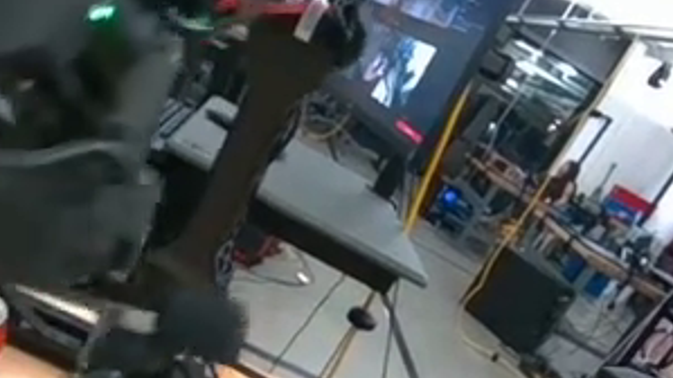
### Give the range difference of the spot at 464,156 relative to the spot at 464,376. [meters] No need to be exact. Return JSON.
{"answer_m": 1.7}

### Give the range difference of the spot at 568,169 relative to the spot at 354,230. [meters] No need to be exact. Return JSON.
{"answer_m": 4.2}

### Give the range difference of the spot at 343,102 relative to the spot at 471,39. [meters] No need to be exact. Return JSON.
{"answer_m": 0.3}

### how far away is the spot at 647,322 from the camera in this shot
[meters] No need to be exact. Return JSON.
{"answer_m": 4.7}

### How far is it from the spot at 464,376 over to the spot at 471,39? [meters] No need to be exact. Return JSON.
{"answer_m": 3.1}

